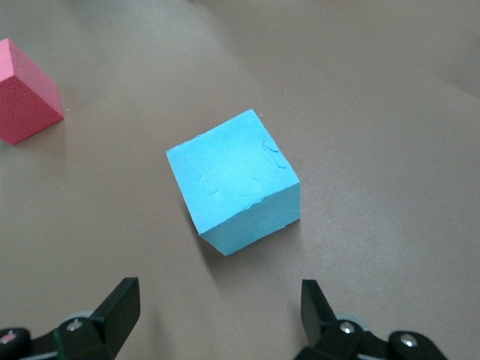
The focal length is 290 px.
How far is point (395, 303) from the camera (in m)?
0.173
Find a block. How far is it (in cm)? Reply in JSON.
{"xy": [238, 185], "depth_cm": 16.0}
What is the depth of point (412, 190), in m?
0.200
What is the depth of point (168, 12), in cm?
34.5
